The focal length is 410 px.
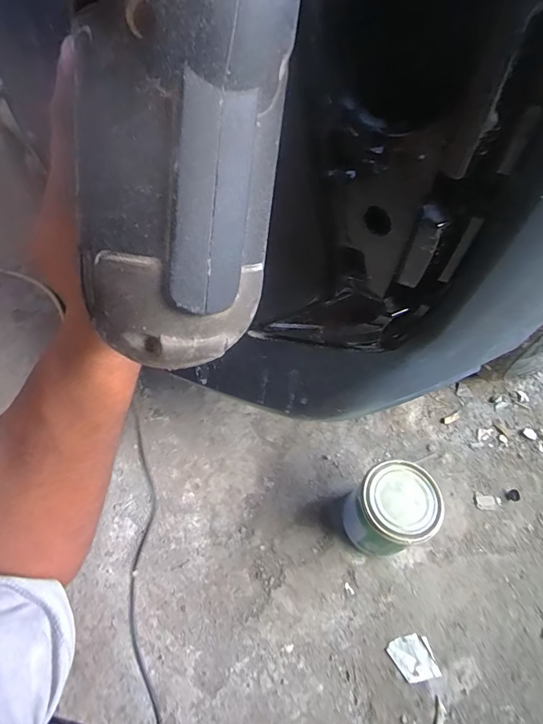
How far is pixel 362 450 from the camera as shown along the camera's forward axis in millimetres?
708

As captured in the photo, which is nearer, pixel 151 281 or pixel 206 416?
pixel 151 281

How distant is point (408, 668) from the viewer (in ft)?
1.858

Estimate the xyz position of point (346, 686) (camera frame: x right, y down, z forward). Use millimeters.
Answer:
(100, 432, 550)

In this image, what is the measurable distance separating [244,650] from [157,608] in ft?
0.434

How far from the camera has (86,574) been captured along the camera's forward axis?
59.7cm

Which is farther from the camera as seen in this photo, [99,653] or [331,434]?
[331,434]

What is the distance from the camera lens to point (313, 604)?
57.9 centimetres

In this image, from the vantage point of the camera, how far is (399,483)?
0.559 m

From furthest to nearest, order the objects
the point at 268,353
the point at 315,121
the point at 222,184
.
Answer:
the point at 268,353 > the point at 315,121 > the point at 222,184

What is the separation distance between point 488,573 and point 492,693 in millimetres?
148

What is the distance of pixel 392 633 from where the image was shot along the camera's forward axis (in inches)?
22.88

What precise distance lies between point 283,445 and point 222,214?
0.611m

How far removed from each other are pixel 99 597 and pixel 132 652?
89 millimetres

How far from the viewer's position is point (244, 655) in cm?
55.8

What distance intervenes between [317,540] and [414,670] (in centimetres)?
21.0

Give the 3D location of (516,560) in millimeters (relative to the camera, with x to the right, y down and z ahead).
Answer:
(383, 309, 645)

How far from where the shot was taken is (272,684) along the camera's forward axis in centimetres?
54.3

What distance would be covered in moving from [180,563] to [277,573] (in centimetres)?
14.4

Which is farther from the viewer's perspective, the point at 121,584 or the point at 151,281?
the point at 121,584

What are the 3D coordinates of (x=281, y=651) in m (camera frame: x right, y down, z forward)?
(0.014, 0.395, 0.562)

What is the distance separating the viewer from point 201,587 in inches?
23.41

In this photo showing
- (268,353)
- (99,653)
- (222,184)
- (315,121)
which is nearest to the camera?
(222,184)
